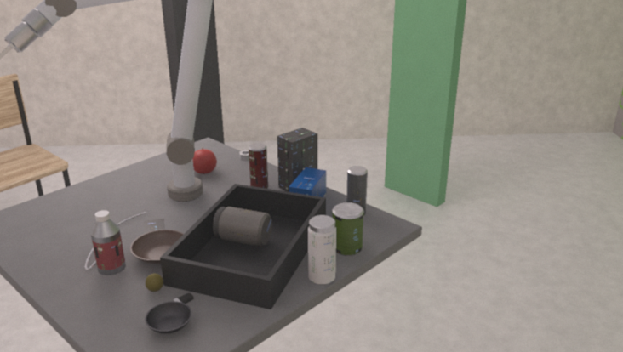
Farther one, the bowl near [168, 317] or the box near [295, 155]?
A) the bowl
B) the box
B)
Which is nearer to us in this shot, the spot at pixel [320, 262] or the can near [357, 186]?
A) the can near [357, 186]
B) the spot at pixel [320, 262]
B)
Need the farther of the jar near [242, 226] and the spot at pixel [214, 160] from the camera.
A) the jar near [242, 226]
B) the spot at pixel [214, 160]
B)
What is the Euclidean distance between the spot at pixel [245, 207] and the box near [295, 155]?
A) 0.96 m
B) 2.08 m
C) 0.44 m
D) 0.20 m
D)
